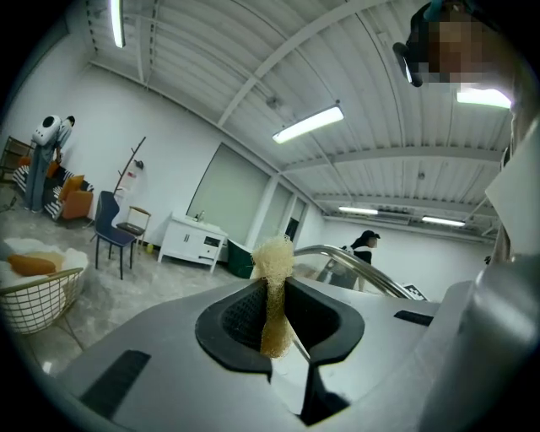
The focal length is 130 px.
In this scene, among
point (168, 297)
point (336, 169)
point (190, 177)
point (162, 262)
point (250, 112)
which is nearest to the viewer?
point (168, 297)

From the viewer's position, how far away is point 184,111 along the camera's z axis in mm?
1853

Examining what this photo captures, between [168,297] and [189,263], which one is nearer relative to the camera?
[168,297]

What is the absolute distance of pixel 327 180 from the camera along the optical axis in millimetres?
3271

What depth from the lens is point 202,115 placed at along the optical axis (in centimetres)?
195.1

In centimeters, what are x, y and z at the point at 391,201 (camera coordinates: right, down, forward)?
(304.4, -36.2, 262.1)

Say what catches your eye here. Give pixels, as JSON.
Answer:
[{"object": "yellow sponge", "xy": [274, 257]}]

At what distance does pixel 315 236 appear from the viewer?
4985mm

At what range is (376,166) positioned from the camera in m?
2.036

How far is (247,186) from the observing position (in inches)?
123.39

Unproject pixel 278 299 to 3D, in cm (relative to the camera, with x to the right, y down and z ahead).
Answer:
(0.3, 6.7, 9.0)

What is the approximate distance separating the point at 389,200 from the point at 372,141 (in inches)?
77.34

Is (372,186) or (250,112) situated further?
(372,186)

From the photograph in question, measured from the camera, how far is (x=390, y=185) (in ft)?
7.535

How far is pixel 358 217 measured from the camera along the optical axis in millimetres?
4138

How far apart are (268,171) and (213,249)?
7.963ft

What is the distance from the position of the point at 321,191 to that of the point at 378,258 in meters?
3.013

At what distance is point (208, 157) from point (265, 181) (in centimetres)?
159.5
